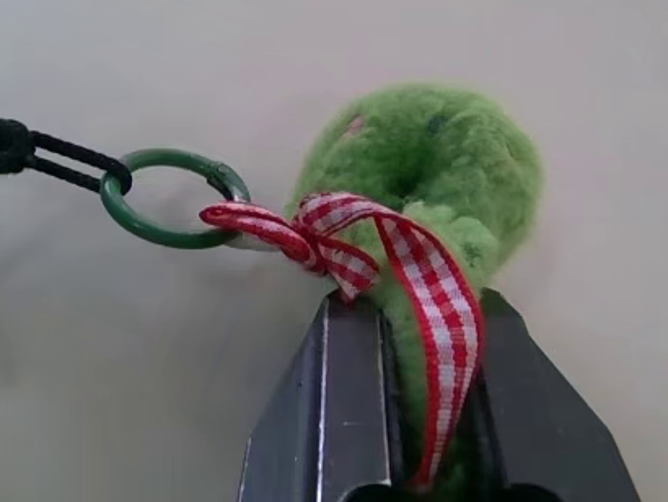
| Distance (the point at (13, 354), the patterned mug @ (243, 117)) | Can't see any patterned mug |
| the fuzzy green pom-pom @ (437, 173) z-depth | 98 millimeters |
